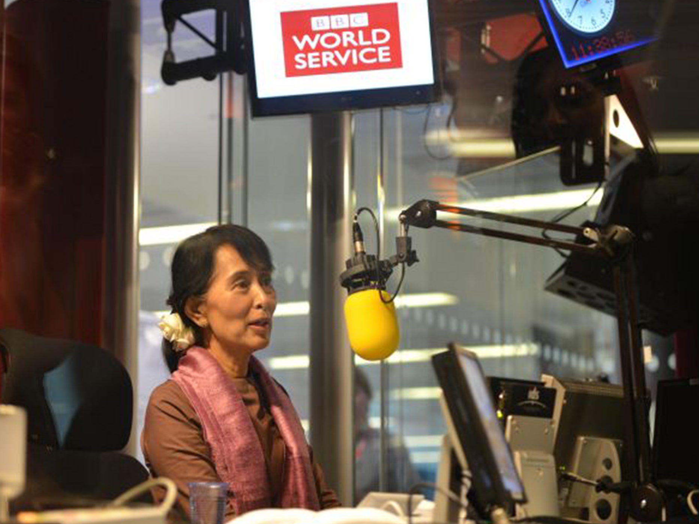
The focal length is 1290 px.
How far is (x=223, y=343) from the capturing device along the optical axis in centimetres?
341

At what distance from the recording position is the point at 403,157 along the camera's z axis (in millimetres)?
6408

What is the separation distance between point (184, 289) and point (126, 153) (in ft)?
7.83

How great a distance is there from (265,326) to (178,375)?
0.86 ft

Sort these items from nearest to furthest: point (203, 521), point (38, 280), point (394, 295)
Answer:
point (203, 521) → point (394, 295) → point (38, 280)

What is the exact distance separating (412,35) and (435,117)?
1.61 meters

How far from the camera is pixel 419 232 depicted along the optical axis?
21.2ft

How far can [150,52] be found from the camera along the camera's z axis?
22.4ft

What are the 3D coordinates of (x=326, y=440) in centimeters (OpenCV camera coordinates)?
(-11, 84, 605)

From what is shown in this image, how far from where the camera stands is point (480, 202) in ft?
21.2

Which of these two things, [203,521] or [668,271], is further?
[668,271]

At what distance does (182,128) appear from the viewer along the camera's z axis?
6.65m

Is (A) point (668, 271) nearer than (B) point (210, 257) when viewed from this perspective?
No

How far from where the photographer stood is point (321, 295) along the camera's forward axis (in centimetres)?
612

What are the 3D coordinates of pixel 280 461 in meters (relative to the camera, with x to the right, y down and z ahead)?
(-0.18, 0.52, 3.36)

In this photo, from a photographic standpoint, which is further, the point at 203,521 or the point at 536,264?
the point at 536,264

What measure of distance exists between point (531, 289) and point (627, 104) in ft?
4.96

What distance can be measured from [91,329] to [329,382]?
147 centimetres

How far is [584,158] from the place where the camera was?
5384mm

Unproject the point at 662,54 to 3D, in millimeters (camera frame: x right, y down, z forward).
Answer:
(1390, -923, 5709)

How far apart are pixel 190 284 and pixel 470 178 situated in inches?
125

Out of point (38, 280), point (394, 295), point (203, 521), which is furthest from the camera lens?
point (38, 280)

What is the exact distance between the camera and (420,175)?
6401 millimetres
